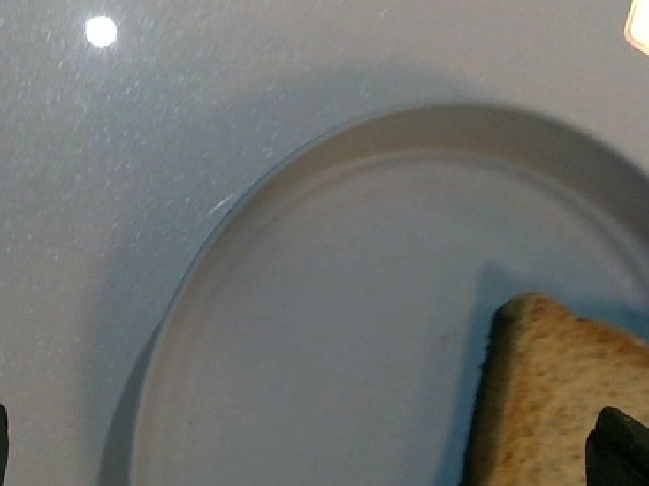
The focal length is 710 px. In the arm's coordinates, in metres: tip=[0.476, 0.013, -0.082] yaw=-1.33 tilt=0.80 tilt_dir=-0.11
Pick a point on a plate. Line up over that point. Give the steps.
Plate: pixel (306, 400)
Where the gripper would land: (155, 424)
Gap right in the image ≈ 0.043 m
Gap up in the image ≈ 0.007 m
Image right, in the arm's axes = (cos(yaw), sin(yaw)) = (cos(-1.33), sin(-1.33)) = (0.238, -0.971)
Image up, in the arm's axes = (-sin(yaw), cos(yaw)) = (0.971, 0.238)
Move = gap right × image right + gap up × image up = 0.043 × (0.238, -0.971) + 0.007 × (0.971, 0.238) = (0.017, -0.040) m
Goal = tip + move = (0.476, 0.013) + (0.017, -0.040) = (0.493, -0.027) m
Distance to move = √(0.017² + (-0.040)²) = 0.043 m
Lined up before the move (within 0.02 m)? 0.043 ≥ 0.02, so no
